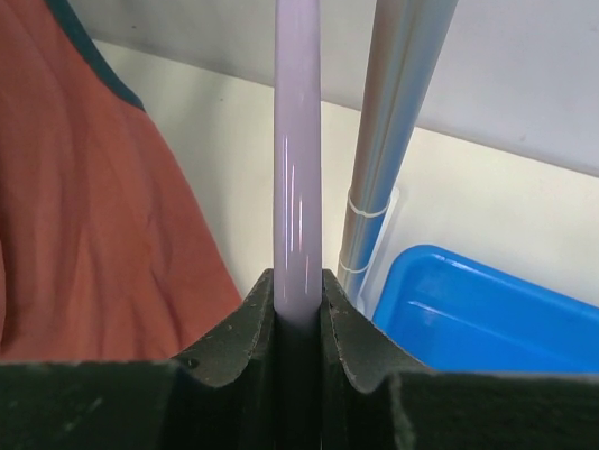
(1) Going by depth from the camera, is the spot at pixel 311,170 the nearer one relative to the spot at pixel 45,350? (yes/no)
Solution: yes
(2) Guess how far the spot at pixel 15,5 is from the lens. No need to be exact. Answer in a sentence.
Solution: The spot at pixel 15,5 appears at a camera distance of 29 centimetres.
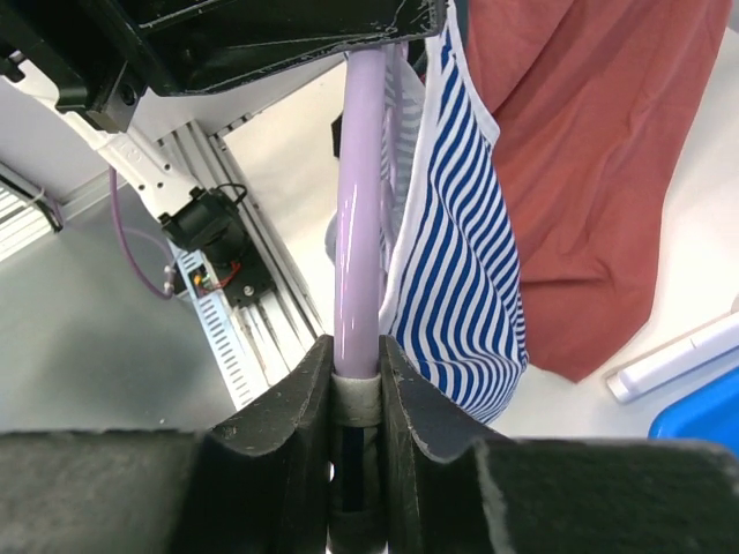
(3) Going by depth from the camera, is the spot at pixel 13,269 the nearer one relative to the spot at pixel 90,105? (yes/no)
Solution: no
(4) Guess how far the spot at pixel 174,443 is from the lens. No need to be exact. Answer in a sentence.
Solution: The spot at pixel 174,443 appears at a camera distance of 3 centimetres.
